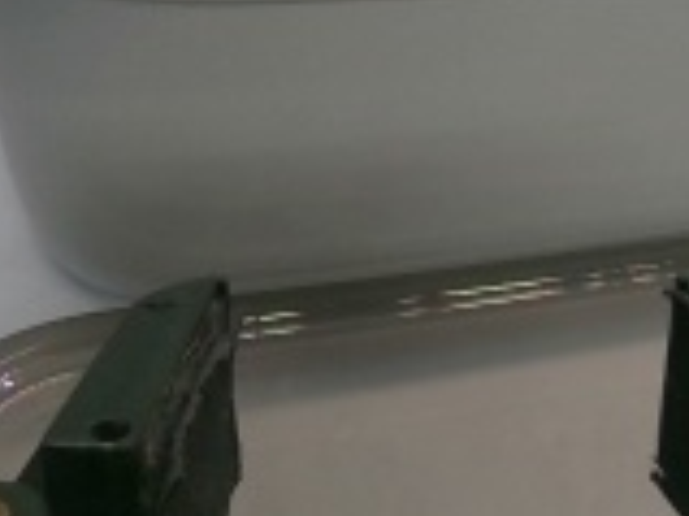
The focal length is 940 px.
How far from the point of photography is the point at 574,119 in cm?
16.5

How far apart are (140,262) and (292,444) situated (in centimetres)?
4.3

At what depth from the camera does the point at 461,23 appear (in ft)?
0.457

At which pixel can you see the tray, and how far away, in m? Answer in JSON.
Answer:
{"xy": [474, 492], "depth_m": 0.167}

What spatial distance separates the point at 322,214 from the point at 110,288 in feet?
0.145

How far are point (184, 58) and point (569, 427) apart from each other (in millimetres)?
100

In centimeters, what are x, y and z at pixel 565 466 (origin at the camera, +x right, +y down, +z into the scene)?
(4.1, 3.9, 17.3)

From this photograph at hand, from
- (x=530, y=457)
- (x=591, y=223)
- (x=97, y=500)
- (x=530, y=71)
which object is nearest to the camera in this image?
(x=97, y=500)

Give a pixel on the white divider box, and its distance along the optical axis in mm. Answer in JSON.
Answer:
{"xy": [643, 101], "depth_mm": 166}

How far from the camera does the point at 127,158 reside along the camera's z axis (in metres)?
0.149

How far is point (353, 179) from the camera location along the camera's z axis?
0.163m

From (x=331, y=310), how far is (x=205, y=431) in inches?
3.79

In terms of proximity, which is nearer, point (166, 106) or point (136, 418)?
point (136, 418)

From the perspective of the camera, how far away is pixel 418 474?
0.551 feet

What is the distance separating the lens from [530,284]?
0.199m

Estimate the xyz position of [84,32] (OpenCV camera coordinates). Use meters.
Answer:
(-0.035, -0.030, 0.128)

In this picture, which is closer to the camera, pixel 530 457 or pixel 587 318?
pixel 530 457

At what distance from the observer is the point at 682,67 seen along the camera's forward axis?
6.33 inches

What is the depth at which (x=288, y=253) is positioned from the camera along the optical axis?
6.94 inches
